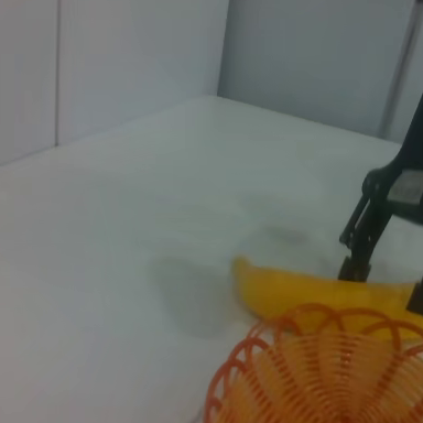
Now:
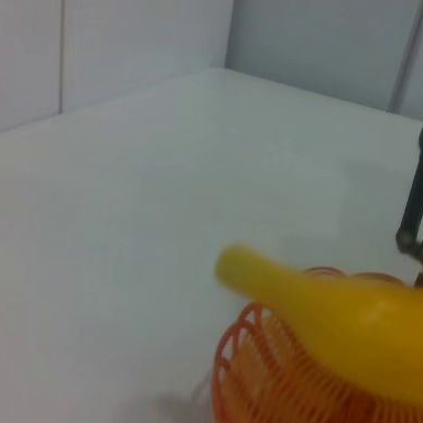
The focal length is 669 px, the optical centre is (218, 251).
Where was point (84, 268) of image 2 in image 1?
[79, 304]
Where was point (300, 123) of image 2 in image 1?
[290, 151]
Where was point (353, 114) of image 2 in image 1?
[342, 140]
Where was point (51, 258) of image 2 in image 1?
[47, 295]
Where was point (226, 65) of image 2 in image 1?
[218, 93]
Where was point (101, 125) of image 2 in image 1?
[96, 157]
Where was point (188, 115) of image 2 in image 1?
[181, 145]
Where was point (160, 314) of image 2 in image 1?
[154, 350]
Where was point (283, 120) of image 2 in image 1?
[274, 148]
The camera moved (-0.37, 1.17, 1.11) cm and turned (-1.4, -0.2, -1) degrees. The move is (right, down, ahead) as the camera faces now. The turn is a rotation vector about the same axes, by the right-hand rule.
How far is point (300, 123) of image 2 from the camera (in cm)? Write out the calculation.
Same point in image 1: (290, 151)
Lens distortion: small
Corrected for the turn = (290, 151) rotated by (1.4, 0.2, 1) degrees = (295, 135)
Disparity in y = 135 - 123 = 12 px
Pixels from centre = 135 - 251 = -116 px
Depth = (focal length × move down - pixels from centre × move ahead) / disparity = (669 × 1.17 - (-116) × 1.11) / 12 = (782.73 - (-128.76)) / 12 = 911.49 / 12 = 76.0 cm
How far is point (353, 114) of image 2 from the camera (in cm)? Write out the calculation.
Same point in image 1: (342, 140)
Lens distortion: small
Corrected for the turn = (342, 140) rotated by (1.4, 0.2, 1) degrees = (347, 125)
Disparity in y = 125 - 114 = 11 px
Pixels from centre = 125 - 251 = -126 px
Depth = (focal length × move down - pixels from centre × move ahead) / disparity = (669 × 1.17 - (-126) × 1.11) / 11 = (782.73 - (-139.86)) / 11 = 922.59 / 11 = 83.9 cm
